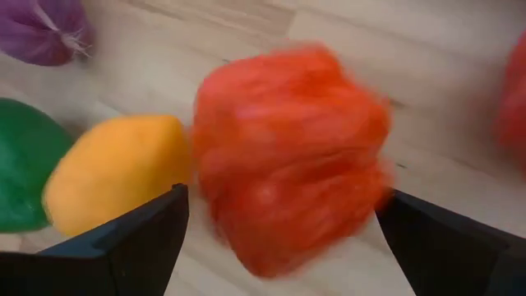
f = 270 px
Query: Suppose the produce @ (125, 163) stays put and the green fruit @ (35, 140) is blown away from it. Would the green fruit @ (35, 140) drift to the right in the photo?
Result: no
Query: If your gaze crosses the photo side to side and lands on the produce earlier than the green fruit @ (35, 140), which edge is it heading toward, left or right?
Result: left
